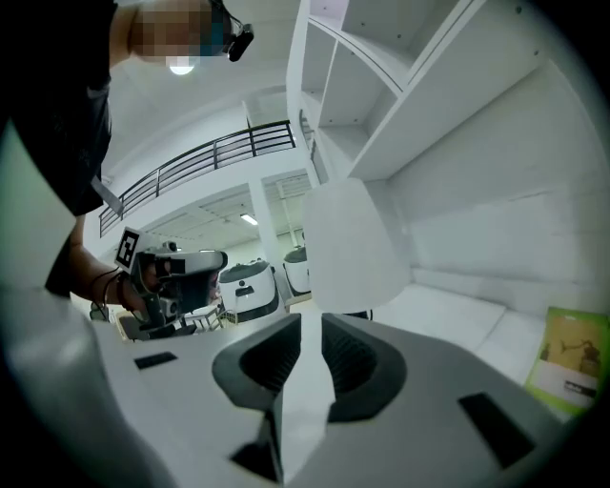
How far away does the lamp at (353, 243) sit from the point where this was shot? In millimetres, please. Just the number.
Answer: 175
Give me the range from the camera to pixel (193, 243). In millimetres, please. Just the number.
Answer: 4100
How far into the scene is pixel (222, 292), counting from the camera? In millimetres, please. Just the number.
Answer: 1178
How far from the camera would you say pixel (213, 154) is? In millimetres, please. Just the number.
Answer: 2312
